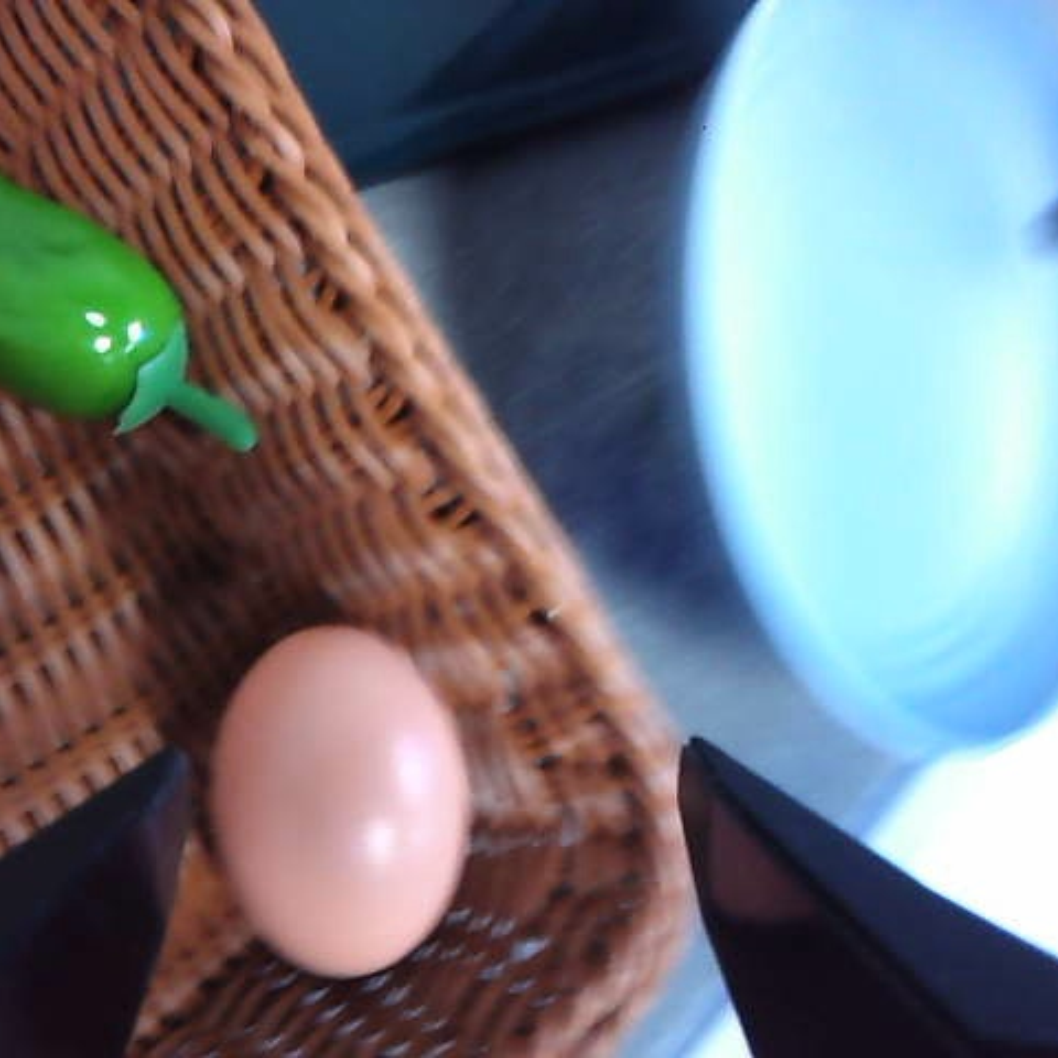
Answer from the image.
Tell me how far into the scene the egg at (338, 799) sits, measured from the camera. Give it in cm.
Looks like 16.1 centimetres.
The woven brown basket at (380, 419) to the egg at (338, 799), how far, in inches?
Approximately 2.5 inches.
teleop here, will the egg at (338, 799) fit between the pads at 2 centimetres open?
No.
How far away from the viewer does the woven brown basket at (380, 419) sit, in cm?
Somewhere near 17.6 centimetres.
